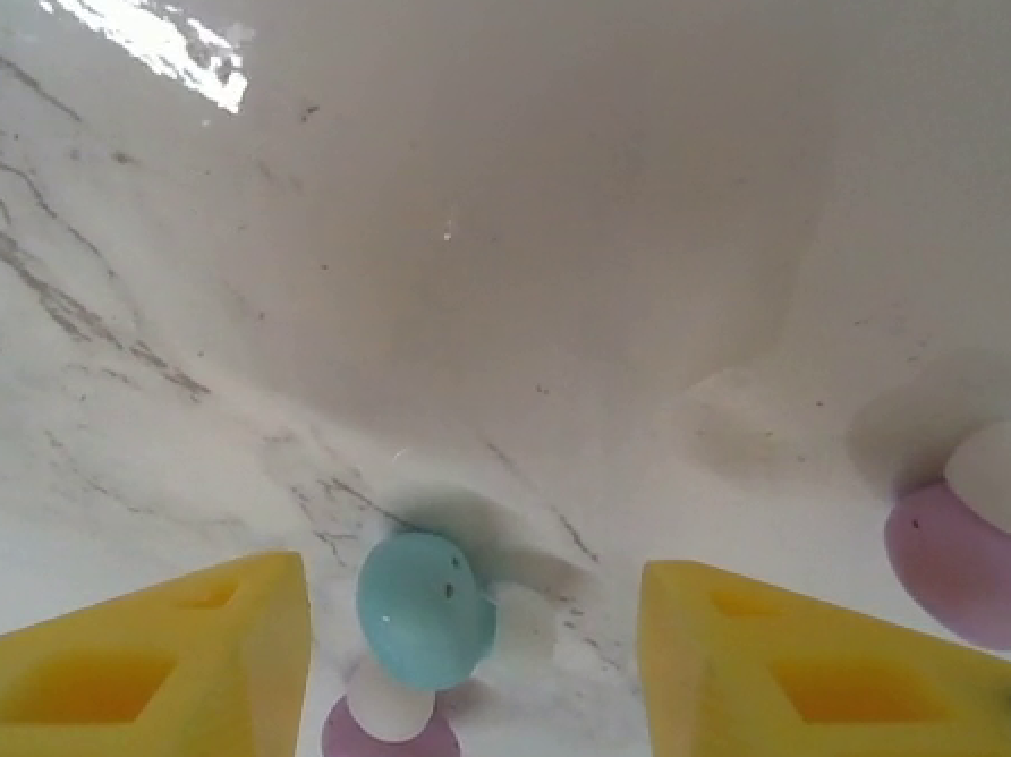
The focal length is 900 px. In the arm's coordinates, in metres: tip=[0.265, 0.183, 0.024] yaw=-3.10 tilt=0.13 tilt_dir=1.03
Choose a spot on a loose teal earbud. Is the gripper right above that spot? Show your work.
Loose teal earbud: pixel (425, 608)
Where the gripper would land: (484, 471)
Error right in the image ≈ -0.007 m
Error up in the image ≈ -0.013 m
Image right, in the arm's axes = (cos(yaw), sin(yaw)) = (cos(-3.10), sin(-3.10)) = (-0.999, -0.042)
Image up, in the arm's axes = (-sin(yaw), cos(yaw)) = (0.042, -0.999)
Move = error right × image right + error up × image up = -0.007 × (-0.999, -0.042) + (-0.013) × (0.042, -0.999) = (0.006, 0.013) m
Goal = tip + move = (0.265, 0.183) + (0.006, 0.013) = (0.271, 0.196) m
Length of the move = √(0.006² + 0.013²) = 0.014 m
Lined up (within 0.02 m)? 0.014 < 0.02, so yes
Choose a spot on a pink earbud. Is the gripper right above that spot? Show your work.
Pink earbud: pixel (386, 751)
Where the gripper would land: (484, 471)
Error right in the image ≈ -0.013 m
Error up in the image ≈ -0.047 m
Image right, in the arm's axes = (cos(yaw), sin(yaw)) = (cos(-3.10), sin(-3.10)) = (-0.999, -0.042)
Image up, in the arm's axes = (-sin(yaw), cos(yaw)) = (0.042, -0.999)
Move = error right × image right + error up × image up = -0.013 × (-0.999, -0.042) + (-0.047) × (0.042, -0.999) = (0.011, 0.047) m
Goal = tip + move = (0.265, 0.183) + (0.011, 0.047) = (0.276, 0.230) m
Length of the move = √(0.011² + 0.047²) = 0.048 m
Lined up (within 0.02 m)? 0.048 ≥ 0.02, so no
